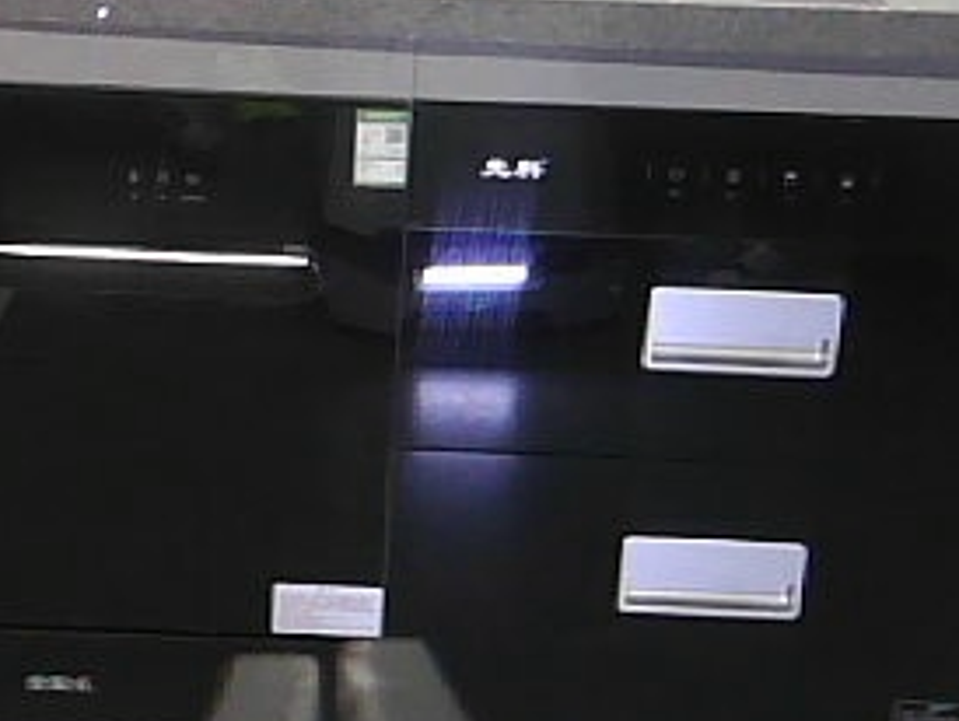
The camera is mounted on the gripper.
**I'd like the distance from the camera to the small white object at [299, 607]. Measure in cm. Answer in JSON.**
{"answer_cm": 158.1}

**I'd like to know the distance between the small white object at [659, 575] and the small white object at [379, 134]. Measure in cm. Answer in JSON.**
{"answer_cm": 47.8}

